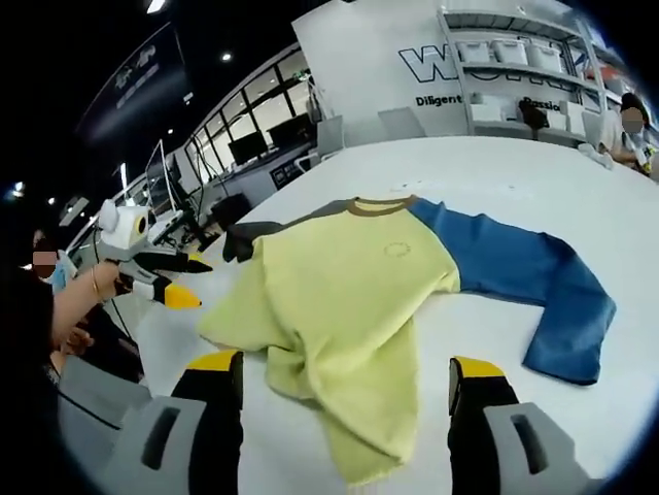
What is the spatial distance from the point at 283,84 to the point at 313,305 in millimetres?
3979

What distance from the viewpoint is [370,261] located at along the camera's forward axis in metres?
0.27

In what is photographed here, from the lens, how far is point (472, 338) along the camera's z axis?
0.15 meters

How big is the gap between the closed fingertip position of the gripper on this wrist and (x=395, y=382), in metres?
0.05

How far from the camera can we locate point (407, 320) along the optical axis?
18.6 cm

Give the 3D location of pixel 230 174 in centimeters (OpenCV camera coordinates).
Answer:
(-147.4, -110.6, 244.4)

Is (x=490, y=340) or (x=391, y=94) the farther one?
(x=391, y=94)

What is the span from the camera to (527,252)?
0.19 m

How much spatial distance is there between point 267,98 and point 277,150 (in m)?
1.47

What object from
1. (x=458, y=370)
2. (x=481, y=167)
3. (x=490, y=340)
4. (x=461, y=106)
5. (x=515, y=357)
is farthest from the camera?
(x=461, y=106)

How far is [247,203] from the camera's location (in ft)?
7.64

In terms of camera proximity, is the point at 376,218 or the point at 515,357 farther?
the point at 376,218

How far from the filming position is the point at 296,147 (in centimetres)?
215.6

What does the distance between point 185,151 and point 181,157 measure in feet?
0.73

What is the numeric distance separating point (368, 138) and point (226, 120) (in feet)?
11.65

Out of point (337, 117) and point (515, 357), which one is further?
point (337, 117)

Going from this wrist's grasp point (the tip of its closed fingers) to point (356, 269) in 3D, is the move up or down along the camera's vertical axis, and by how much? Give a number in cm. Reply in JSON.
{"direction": "up", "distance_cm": 4.2}

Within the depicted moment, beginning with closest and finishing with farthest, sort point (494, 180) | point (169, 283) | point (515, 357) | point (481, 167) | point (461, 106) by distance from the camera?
point (515, 357), point (169, 283), point (494, 180), point (481, 167), point (461, 106)

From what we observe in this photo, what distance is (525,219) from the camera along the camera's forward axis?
235 mm

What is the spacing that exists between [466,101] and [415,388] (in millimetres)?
2019

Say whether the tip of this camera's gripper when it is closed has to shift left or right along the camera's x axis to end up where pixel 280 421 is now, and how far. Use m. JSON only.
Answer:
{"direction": "left", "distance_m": 0.064}

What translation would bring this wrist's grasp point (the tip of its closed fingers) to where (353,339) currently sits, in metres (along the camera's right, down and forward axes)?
(-0.001, 0.015, 0.051)

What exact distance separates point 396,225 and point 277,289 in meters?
0.19

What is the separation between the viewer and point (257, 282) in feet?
1.01

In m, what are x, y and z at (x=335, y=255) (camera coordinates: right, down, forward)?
(-0.009, -0.005, 0.303)

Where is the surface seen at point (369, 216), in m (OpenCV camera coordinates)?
(0.046, -0.072, 0.362)

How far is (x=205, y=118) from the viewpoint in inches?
139.49
